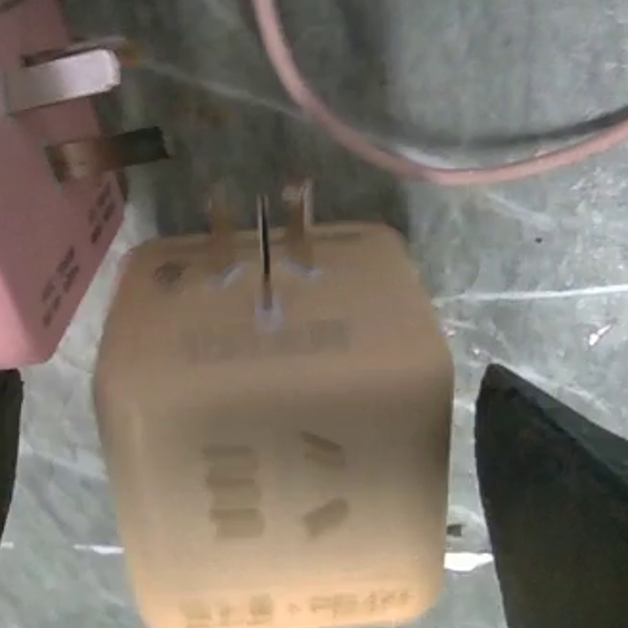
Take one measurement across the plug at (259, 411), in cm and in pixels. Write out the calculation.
True size ≈ 5.2 cm
Edge pixels: (98, 424), (451, 397)
Size in the image = √((451 − 98)² + (424 − 397)²) = 354 px
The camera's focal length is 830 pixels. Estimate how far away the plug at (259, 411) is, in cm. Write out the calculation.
Depth = focal length × true size / size in the image = 830 × 5.2 / 354 = 12.2 cm
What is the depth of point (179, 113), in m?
0.16
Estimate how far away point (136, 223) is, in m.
0.18
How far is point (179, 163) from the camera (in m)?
0.17
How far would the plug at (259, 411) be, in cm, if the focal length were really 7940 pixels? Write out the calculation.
Depth = focal length × true size / size in the image = 7940 × 5.2 / 354 = 116.6 cm
